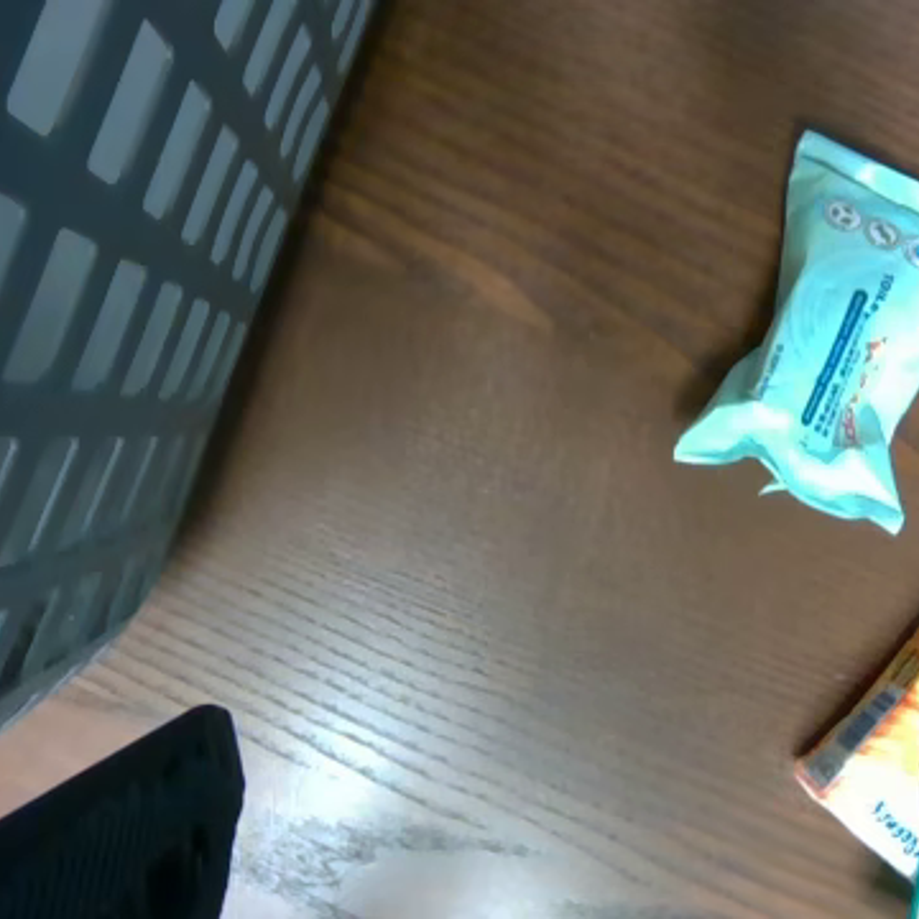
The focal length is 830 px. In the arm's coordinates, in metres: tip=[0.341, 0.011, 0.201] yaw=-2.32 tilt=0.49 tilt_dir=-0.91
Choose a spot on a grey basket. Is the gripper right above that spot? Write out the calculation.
Grey basket: pixel (34, 156)
Where the gripper would land: (522, 569)
Offset right in the image ≈ -0.074 m
Offset up in the image ≈ 0.076 m
Image right, in the arm's axes = (cos(yaw), sin(yaw)) = (cos(-2.32), sin(-2.32)) = (-0.681, -0.732)
Image up, in the arm's axes = (-sin(yaw), cos(yaw)) = (0.732, -0.681)
Move = offset right × image right + offset up × image up = -0.074 × (-0.681, -0.732) + 0.076 × (0.732, -0.681) = (0.106, 0.002) m
New position = tip + move = (0.341, 0.011) + (0.106, 0.002) = (0.447, 0.013) m
Length of the move = √(0.106² + 0.002²) = 0.106 m
Lined up (within 0.02 m)? 0.106 ≥ 0.02, so no
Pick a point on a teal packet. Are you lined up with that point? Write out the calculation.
Teal packet: pixel (894, 251)
Where the gripper would land: (522, 569)
Offset right in the image ≈ 0.125 m
Offset up in the image ≈ 0.112 m
Image right, in the arm's axes = (cos(yaw), sin(yaw)) = (cos(-2.32), sin(-2.32)) = (-0.681, -0.732)
Image up, in the arm's axes = (-sin(yaw), cos(yaw)) = (0.732, -0.681)
Move = offset right × image right + offset up × image up = 0.125 × (-0.681, -0.732) + 0.112 × (0.732, -0.681) = (-0.003, -0.168) m
New position = tip + move = (0.341, 0.011) + (-0.003, -0.168) = (0.338, -0.157) m
Length of the move = √((-0.003)² + (-0.168)²) = 0.168 m
Lined up (within 0.02 m)? 0.168 ≥ 0.02, so no
